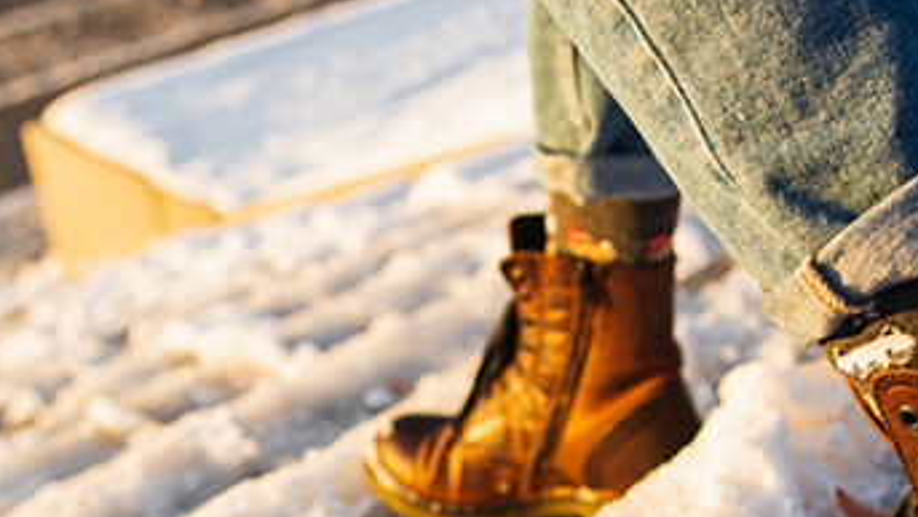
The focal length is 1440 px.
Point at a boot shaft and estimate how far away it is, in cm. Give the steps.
Position in the image: (598, 360)
Edge pixels: (533, 218), (635, 480)
Size in the image = sqrt((635 - 533)^2 + (480 - 218)^2) = 281 px
Real size: about 17.2 cm
Distance = focal length * real size / size in the image = 1440 * 17.2 / 281 = 88.1 cm
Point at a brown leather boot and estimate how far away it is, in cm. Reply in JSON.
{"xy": [547, 400], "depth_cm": 88.4}
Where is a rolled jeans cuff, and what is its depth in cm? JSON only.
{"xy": [913, 231], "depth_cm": 53.5}
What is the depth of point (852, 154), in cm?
53.6
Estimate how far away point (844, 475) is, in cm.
86.2
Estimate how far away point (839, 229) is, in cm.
54.8
